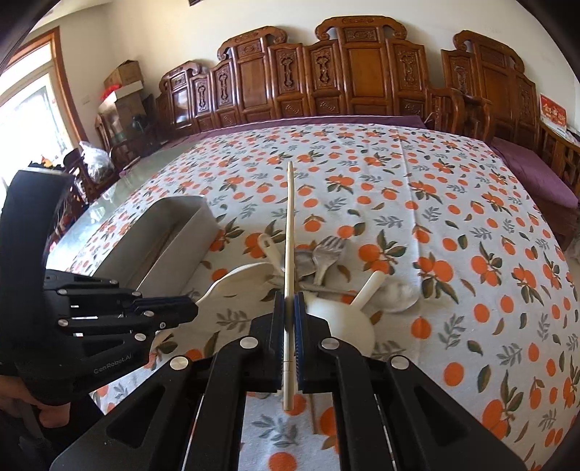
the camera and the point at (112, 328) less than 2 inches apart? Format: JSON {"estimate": false}
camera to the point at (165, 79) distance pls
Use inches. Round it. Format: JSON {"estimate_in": 51}
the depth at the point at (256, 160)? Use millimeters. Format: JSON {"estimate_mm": 476}
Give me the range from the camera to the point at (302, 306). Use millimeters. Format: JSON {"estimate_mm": 107}
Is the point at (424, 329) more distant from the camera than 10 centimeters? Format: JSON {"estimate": true}
